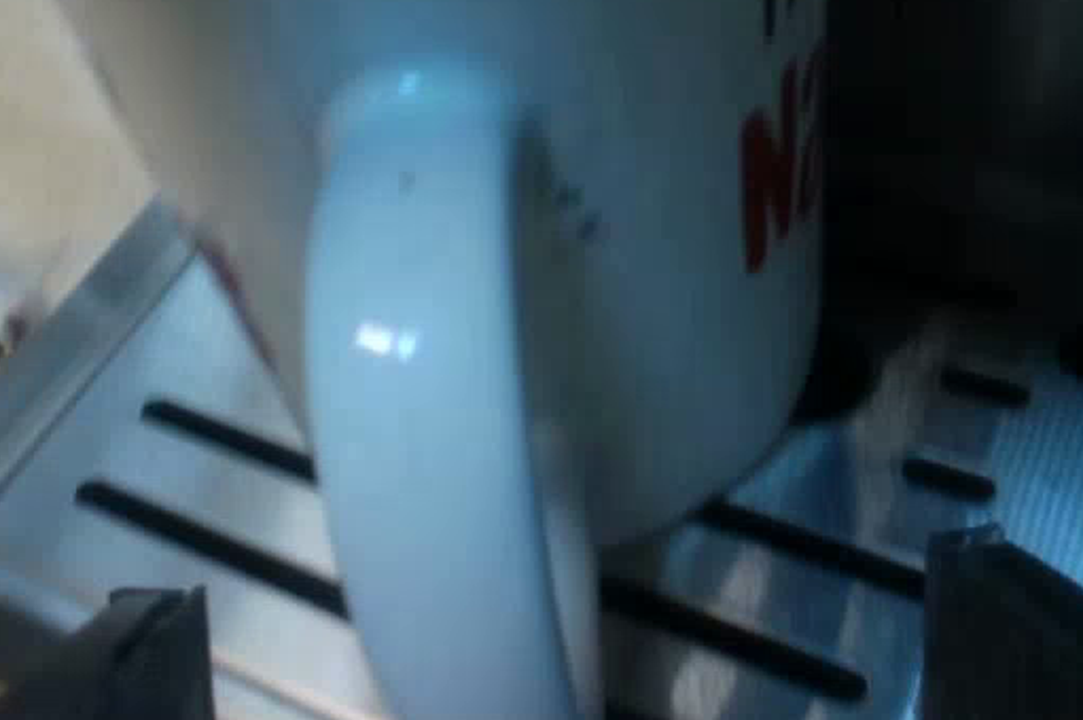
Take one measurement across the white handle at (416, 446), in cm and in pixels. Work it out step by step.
Physical size ~ 1.6 cm
Endpoints: (318, 464), (528, 427)
Size in the image = sqrt((528 - 318)**2 + (464 - 427)**2) = 213 px
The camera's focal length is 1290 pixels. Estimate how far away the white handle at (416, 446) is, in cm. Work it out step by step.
Depth = focal length * physical size / size in the image = 1290 * 1.6 / 213 = 9.7 cm
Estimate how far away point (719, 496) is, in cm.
17.2
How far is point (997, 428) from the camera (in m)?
0.173
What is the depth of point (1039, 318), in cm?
18.2
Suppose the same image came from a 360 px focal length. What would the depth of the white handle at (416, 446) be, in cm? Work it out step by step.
Depth = focal length * physical size / size in the image = 360 * 1.6 / 213 = 2.7 cm
